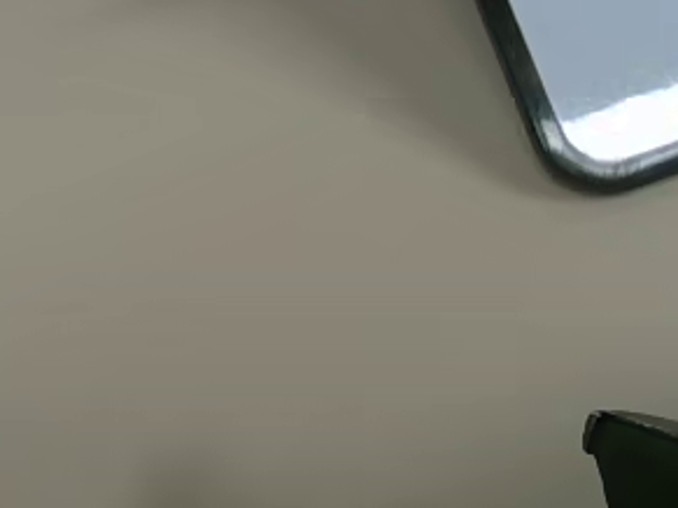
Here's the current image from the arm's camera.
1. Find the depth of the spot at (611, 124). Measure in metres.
Approximately 0.165 metres.
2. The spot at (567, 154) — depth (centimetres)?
Approximately 16.4 centimetres.
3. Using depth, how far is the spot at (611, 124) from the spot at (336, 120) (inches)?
Approximately 2.0 inches.
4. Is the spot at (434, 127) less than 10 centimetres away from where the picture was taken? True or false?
False.
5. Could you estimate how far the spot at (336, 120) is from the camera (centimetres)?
Approximately 18.3 centimetres.
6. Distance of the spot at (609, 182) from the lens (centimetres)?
Approximately 16.5 centimetres.
